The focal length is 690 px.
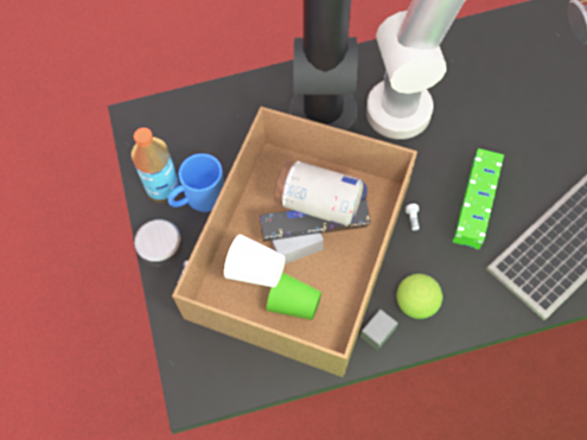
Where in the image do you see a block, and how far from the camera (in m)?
(378, 329), 1.179 m

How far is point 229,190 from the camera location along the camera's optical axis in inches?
48.76

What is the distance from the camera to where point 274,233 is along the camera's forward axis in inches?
47.47

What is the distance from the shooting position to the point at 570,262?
1.248m

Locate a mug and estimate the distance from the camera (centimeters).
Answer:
(199, 178), 135.5 centimeters

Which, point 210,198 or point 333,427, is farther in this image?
point 333,427

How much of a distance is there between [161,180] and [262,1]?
1.670 metres

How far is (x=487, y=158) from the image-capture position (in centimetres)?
132.2

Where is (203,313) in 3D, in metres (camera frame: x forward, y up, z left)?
(1.150, -0.158, 0.152)

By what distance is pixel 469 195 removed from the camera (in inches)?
50.71

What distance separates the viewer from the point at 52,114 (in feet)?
8.233

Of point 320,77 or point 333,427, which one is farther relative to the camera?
point 333,427

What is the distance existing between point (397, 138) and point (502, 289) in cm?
35.9

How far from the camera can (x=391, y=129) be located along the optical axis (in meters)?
1.363

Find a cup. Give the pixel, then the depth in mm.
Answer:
[293,298], 1172 mm

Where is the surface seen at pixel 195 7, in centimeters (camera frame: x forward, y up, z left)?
(272.3, 84.9, 39.3)

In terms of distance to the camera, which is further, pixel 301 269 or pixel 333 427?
pixel 333 427

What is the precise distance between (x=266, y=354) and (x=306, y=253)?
199 mm

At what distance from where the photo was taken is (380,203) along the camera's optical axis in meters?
1.323

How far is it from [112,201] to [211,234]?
1.229 meters
